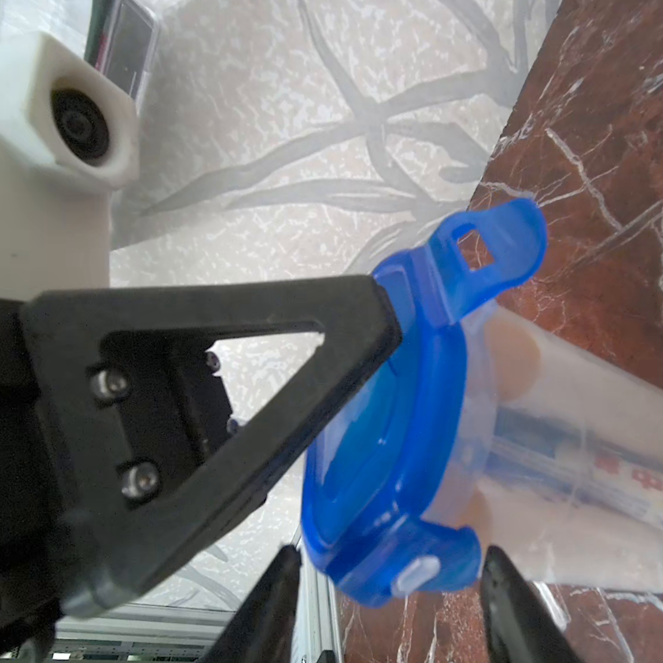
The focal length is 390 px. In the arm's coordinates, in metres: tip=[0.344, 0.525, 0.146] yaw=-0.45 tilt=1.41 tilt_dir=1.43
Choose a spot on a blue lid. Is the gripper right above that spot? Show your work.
Blue lid: pixel (362, 520)
Going straight down, the gripper lands at: (388, 560)
Error right in the image ≈ 0.006 m (as if seen from straight overhead; perspective puts the point's pixel left of the landing spot)
Error up in the image ≈ 0.005 m
Image right, in the arm's axes = (cos(yaw), sin(yaw)) = (cos(-0.45), sin(-0.45)) = (0.900, -0.435)
Image up, in the arm's axes = (-sin(yaw), cos(yaw)) = (0.435, 0.900)
Move = error right · image right + error up · image up = 0.006 · (0.900, -0.435) + 0.005 · (0.435, 0.900) = (0.008, 0.002) m
Target = tip + move = (0.344, 0.525) + (0.008, 0.002) = (0.352, 0.527) m
Length of the move = √(0.008² + 0.002²) = 0.008 m
Lined up (within 0.02 m)? 0.008 < 0.02, so yes
